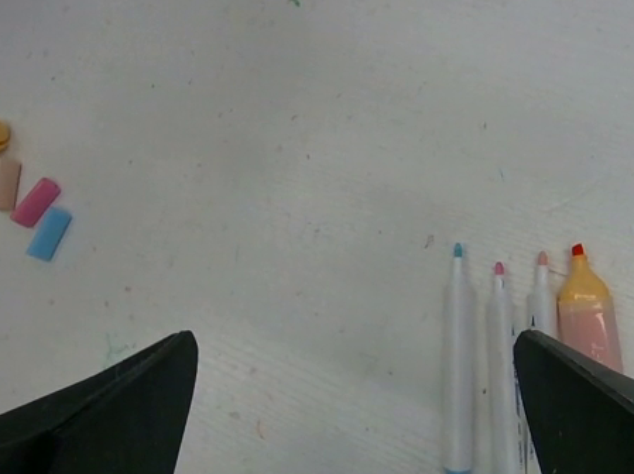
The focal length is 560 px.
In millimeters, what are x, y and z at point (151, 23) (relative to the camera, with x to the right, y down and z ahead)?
(-98, -128, 344)

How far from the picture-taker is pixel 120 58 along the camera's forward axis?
346 millimetres

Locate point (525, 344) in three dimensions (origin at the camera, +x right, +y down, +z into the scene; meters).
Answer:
(0.054, 0.028, 0.138)

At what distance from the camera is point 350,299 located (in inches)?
11.14

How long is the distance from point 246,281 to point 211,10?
0.162 meters

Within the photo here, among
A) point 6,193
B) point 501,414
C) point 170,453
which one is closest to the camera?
point 170,453

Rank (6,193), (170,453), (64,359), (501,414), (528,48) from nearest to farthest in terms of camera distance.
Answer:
(170,453) < (501,414) < (528,48) < (64,359) < (6,193)

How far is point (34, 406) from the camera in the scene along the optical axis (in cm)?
9.7

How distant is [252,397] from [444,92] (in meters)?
0.187

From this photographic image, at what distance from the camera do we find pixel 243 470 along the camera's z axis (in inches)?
11.22

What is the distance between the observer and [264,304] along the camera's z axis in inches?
11.65

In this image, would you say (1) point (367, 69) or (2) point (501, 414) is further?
(1) point (367, 69)

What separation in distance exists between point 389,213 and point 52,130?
21.6 centimetres

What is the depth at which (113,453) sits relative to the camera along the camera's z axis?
0.333 feet

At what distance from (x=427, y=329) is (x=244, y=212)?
0.116 meters

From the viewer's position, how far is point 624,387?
96 mm

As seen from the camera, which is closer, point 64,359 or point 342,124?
point 342,124

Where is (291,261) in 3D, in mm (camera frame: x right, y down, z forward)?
(-13, 13, 295)

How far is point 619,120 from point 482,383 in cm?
14.3

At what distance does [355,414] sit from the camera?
0.273 meters

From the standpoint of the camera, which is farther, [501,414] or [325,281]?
[325,281]

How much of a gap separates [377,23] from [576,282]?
17.2cm

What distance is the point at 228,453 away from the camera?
0.289 metres
